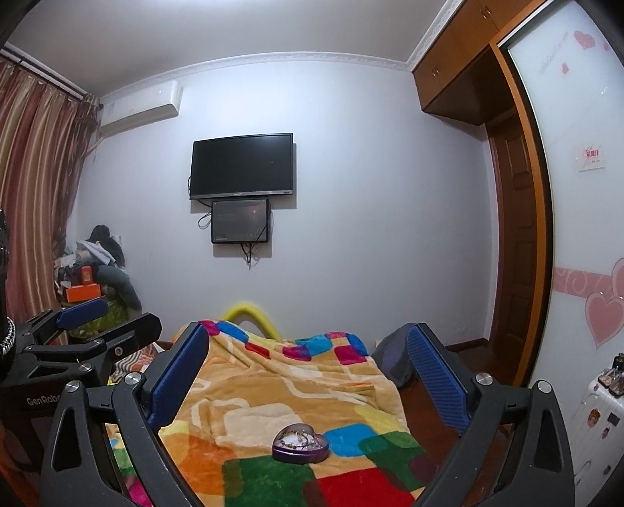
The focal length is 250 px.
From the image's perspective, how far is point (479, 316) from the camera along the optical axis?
5.889ft

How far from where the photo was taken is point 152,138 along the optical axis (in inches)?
61.33

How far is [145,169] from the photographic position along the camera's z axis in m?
1.566

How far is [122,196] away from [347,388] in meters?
2.085

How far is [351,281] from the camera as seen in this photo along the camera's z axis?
1691mm

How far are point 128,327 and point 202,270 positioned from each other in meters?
1.667

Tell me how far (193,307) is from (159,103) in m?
1.636

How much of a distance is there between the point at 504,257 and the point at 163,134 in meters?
2.965

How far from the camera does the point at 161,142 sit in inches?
61.67

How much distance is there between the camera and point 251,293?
1.656 meters

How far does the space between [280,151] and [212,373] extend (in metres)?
1.387

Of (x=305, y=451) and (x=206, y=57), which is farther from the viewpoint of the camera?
(x=206, y=57)

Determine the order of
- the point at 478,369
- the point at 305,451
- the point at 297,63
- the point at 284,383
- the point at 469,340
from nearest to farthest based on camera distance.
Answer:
the point at 305,451 → the point at 284,383 → the point at 478,369 → the point at 297,63 → the point at 469,340

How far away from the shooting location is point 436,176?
1702 millimetres

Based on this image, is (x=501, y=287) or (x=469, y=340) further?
(x=469, y=340)

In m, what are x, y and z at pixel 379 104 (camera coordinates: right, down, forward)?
(0.536, -1.172, 1.654)

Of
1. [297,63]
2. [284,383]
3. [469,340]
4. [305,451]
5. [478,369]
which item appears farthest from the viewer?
[469,340]

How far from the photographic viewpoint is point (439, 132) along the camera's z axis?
1692mm

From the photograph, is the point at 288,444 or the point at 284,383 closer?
the point at 288,444

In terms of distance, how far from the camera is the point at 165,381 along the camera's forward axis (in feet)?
0.269

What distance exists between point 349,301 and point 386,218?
2.111ft

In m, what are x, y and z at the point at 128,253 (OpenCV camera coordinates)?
(-1.461, -0.009, 1.580)

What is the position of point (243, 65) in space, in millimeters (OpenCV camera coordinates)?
(-557, -1583, 1577)
